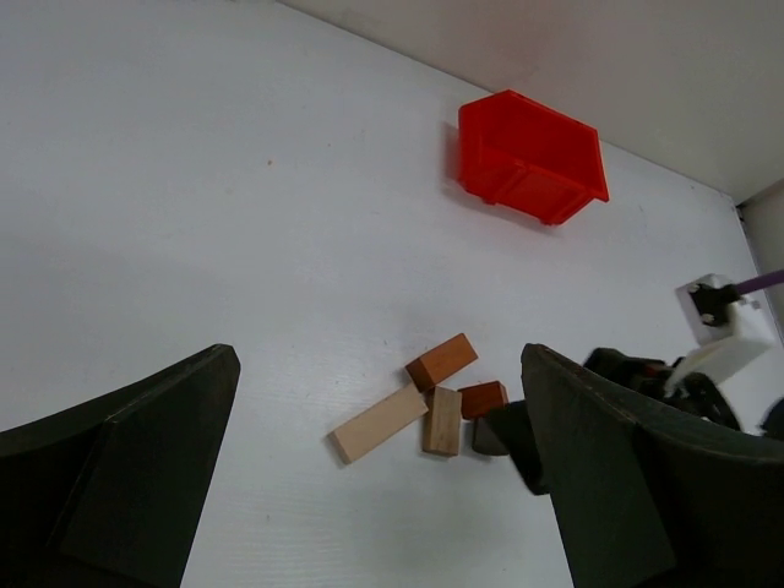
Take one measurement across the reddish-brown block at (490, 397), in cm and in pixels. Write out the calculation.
Actual size: about 4.3 cm
Edge pixels: (462, 405), (506, 394)
Size in the image = sqrt((506 - 462)^2 + (405 - 394)^2) = 45 px
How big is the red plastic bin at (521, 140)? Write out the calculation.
Actual size: about 20.0 cm
Edge pixels: (459, 128), (608, 196)
Size in the image = sqrt((608 - 459)^2 + (196 - 128)^2) = 164 px
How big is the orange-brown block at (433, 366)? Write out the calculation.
Actual size: about 6.5 cm
Edge pixels: (413, 380), (469, 344)
Size in the image = sqrt((469 - 413)^2 + (380 - 344)^2) = 67 px
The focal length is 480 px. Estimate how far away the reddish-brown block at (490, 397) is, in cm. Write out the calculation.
Depth = focal length * actual size / size in the image = 480 * 4.3 / 45 = 45.9 cm
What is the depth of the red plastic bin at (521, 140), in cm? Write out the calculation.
Depth = focal length * actual size / size in the image = 480 * 20.0 / 164 = 58.5 cm
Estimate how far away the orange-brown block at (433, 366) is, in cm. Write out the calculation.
Depth = focal length * actual size / size in the image = 480 * 6.5 / 67 = 46.6 cm
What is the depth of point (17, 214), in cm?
37.1
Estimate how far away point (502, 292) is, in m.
0.550
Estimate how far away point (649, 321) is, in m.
0.637
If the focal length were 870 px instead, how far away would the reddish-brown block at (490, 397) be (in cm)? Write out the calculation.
Depth = focal length * actual size / size in the image = 870 * 4.3 / 45 = 83.1 cm
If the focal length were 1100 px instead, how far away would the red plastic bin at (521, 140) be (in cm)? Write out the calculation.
Depth = focal length * actual size / size in the image = 1100 * 20.0 / 164 = 134.1 cm
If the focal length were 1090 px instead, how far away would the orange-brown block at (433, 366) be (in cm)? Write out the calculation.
Depth = focal length * actual size / size in the image = 1090 * 6.5 / 67 = 105.7 cm
